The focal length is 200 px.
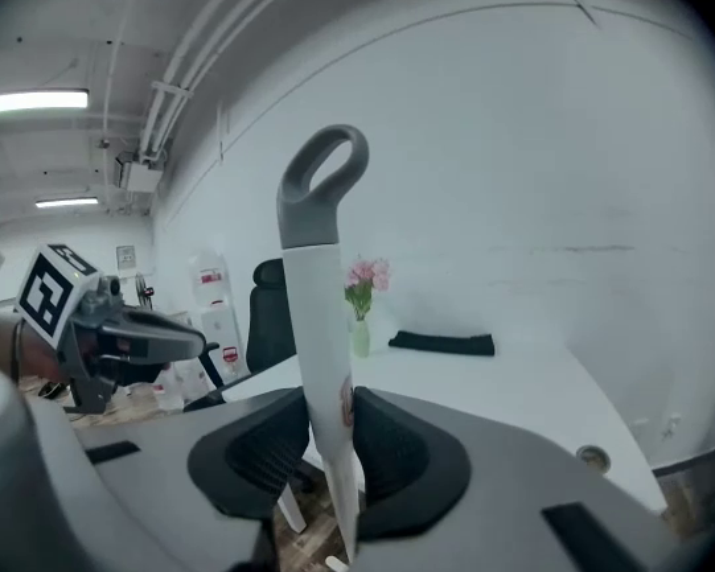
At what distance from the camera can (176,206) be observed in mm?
1949

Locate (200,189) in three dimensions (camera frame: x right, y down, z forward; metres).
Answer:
(-1.502, -0.967, 1.498)

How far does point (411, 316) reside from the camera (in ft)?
2.471

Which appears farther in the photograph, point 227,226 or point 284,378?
point 227,226

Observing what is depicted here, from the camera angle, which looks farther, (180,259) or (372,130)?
(180,259)

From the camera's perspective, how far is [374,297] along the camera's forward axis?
81.4 centimetres

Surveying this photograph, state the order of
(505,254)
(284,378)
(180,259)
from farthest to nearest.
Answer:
(180,259) > (505,254) > (284,378)

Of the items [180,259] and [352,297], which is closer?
[352,297]

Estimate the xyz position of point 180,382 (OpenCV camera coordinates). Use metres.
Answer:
(-1.486, 0.822, 1.206)

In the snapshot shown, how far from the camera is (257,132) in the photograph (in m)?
1.011

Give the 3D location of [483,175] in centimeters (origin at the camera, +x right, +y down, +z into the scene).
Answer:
(41.2, -35.8, 55.9)

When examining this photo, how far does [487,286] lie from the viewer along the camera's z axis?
611 millimetres

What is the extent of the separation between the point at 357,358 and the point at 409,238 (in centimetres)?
45.9

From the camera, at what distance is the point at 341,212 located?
2.721 ft

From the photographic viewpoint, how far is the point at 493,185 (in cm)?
55.0

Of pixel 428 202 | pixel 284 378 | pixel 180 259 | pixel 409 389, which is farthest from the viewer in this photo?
pixel 180 259

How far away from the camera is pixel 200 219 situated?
1560 millimetres

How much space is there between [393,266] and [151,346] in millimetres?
728

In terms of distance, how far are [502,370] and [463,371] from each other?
11.0 cm

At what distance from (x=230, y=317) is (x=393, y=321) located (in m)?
1.284

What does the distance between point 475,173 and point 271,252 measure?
3.390 feet

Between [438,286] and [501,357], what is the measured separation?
30.9cm

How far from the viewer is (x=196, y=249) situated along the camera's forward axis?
5.540 feet
